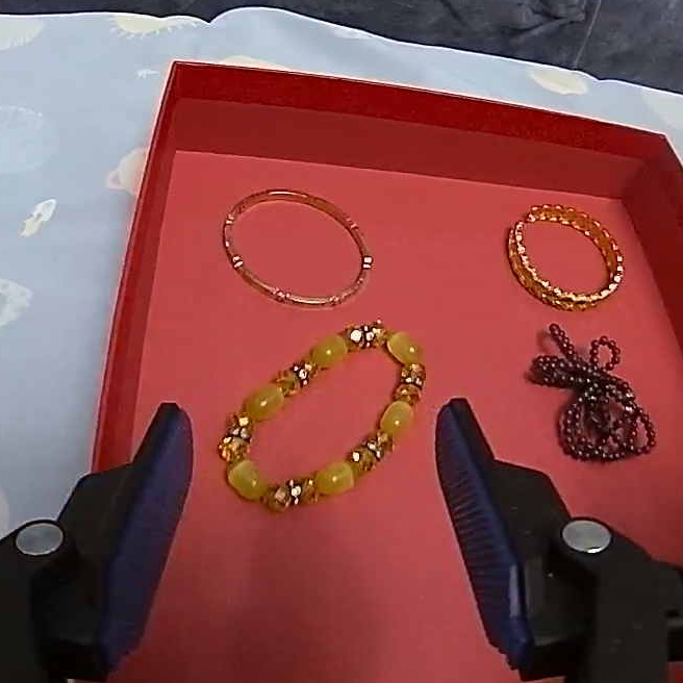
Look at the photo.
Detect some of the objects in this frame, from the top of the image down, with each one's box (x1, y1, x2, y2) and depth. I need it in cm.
thin gold bangle: [507, 204, 624, 311]; 26.2 cm
dark brown bead bracelet: [529, 324, 656, 461]; 22.7 cm

